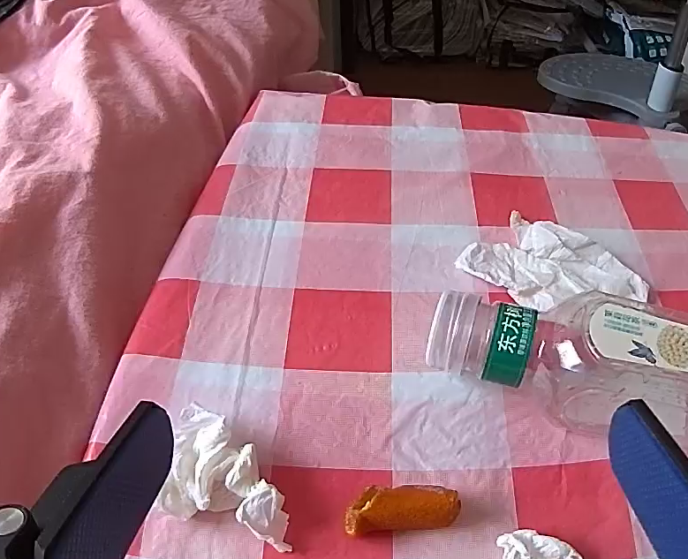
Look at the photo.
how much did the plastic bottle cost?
i can't tell its price from the photo.

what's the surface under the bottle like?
it's covered with a red and white checked cloth.

What's the distance from my viewpoint to the orange peel at 401,509?
about 21.4 centimeters

Next: depth of the spot at 314,326 minus depth of the spot at 265,544.
about 7.9 centimeters

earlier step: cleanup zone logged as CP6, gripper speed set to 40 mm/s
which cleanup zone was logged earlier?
CP6

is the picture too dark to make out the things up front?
no, it's bright enough

